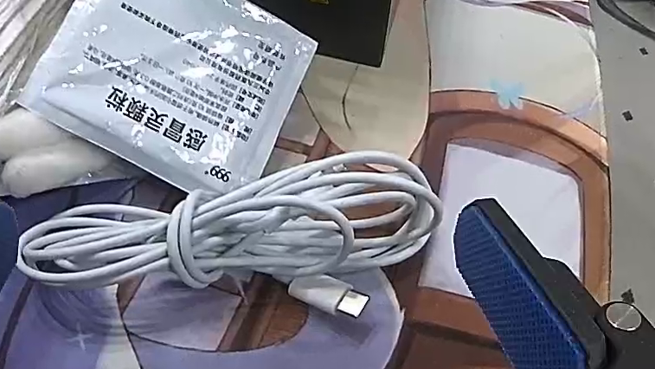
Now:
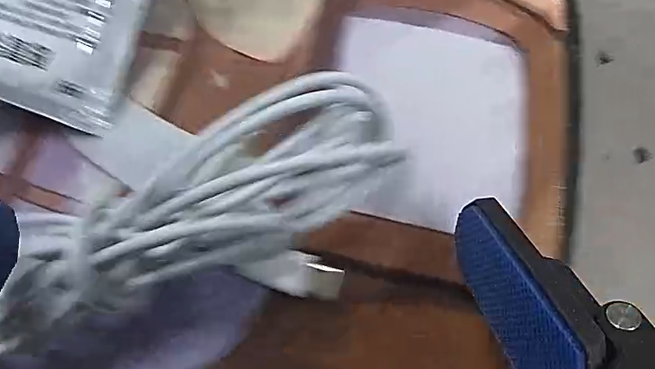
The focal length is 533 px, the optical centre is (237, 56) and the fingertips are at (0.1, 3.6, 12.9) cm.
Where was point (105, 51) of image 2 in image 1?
[252, 145]
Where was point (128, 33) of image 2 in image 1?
[272, 133]
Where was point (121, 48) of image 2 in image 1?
[264, 145]
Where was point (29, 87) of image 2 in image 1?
[181, 165]
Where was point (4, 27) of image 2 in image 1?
[165, 107]
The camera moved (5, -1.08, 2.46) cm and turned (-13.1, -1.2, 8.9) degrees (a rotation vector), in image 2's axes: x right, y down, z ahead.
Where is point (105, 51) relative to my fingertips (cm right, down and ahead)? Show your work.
In image 1: (252, 145)
Lens distortion: small
Corrected for the turn = (252, 145) rotated by (13.1, 1.2, -8.9) degrees = (267, 19)
Parallax in x = 267 - 105 = 162 px
Pixels from centre = 267 - 237 = 30 px
Depth = (focal length * move right - pixels from centre * move ahead) / parallax = (533 * 5 - 30 * 2.46) / 162 = (2665 - 73.8) / 162 = 2591.2 / 162 = 16.0 cm
Right of the camera = (x - centre x) * depth / focal length = (105 - 237) * 16.0 / 533 = -4.0 cm
Down from the camera = (y - centre y) * depth / focal length = (51 - 56) * 16.0 / 533 = -0.2 cm
Offset = (right, down, depth) - fingertips = (-4.0, -0.2, 16.0) - (0.1, 3.6, 12.9) = (-4.1, -3.8, 3.1) cm
Between the fingers? no
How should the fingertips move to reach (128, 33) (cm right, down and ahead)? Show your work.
In image 1: (272, 133)
Lens distortion: small
Corrected for the turn = (272, 133) rotated by (13.1, 1.2, -8.9) degrees = (285, 4)
Parallax in x = 285 - 128 = 157 px
Pixels from centre = 285 - 237 = 48 px
Depth = (focal length * move right - pixels from centre * move ahead) / parallax = (533 * 5 - 48 * 2.46) / 157 = (2665 - 118.08) / 157 = 2546.92 / 157 = 16.2 cm
Right of the camera = (x - centre x) * depth / focal length = (128 - 237) * 16.2 / 533 = -3.3 cm
Down from the camera = (y - centre y) * depth / focal length = (33 - 56) * 16.2 / 533 = -0.7 cm
Offset = (right, down, depth) - fingertips = (-3.3, -0.7, 16.2) - (0.1, 3.6, 12.9) = (-3.4, -4.3, 3.3) cm
Between the fingers? no
